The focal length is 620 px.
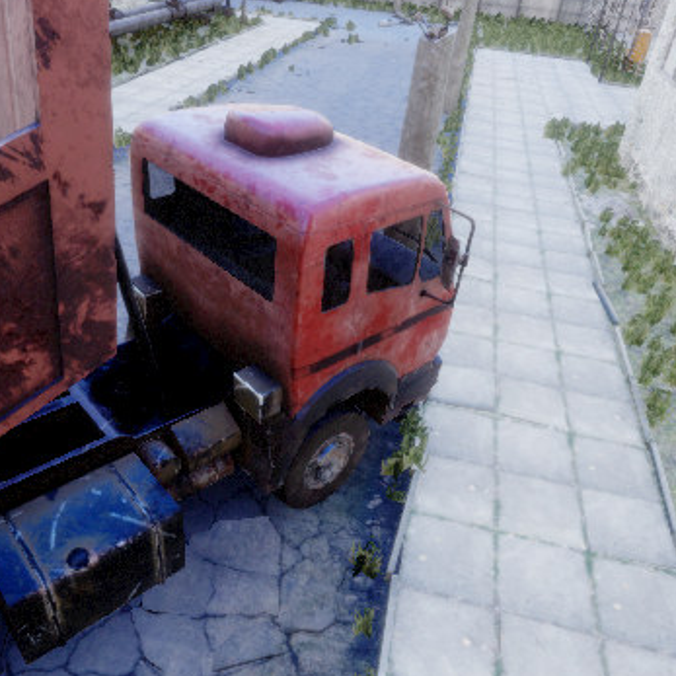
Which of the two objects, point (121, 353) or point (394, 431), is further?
point (394, 431)

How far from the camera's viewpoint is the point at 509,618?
6249mm

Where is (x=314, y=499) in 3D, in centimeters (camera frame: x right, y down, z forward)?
(-28, 181, 701)

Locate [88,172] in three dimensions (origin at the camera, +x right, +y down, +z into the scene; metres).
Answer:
(-1.31, -0.87, 3.21)

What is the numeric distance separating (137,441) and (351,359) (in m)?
2.11

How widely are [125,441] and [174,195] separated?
3.05m

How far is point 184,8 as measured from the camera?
29.9m

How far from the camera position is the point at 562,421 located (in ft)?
29.1

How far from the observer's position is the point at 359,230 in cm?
519

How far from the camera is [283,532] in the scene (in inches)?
268

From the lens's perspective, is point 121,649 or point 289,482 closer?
point 121,649

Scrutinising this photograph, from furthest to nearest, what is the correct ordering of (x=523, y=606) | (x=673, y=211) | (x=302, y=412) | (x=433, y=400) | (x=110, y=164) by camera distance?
(x=673, y=211) > (x=433, y=400) > (x=523, y=606) > (x=302, y=412) > (x=110, y=164)

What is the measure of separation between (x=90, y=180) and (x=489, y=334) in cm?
831

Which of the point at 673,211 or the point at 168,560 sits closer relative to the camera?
the point at 168,560

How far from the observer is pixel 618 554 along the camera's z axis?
7.05 metres

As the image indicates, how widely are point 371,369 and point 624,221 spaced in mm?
11297

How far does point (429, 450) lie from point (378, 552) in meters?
2.09

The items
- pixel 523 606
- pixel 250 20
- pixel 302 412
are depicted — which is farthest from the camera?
pixel 250 20

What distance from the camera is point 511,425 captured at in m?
8.68

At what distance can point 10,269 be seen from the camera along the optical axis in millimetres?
3203

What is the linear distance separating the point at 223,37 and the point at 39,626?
30588mm

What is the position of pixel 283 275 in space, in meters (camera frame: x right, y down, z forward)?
(-0.46, -0.52, 5.11)

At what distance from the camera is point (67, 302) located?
3487mm
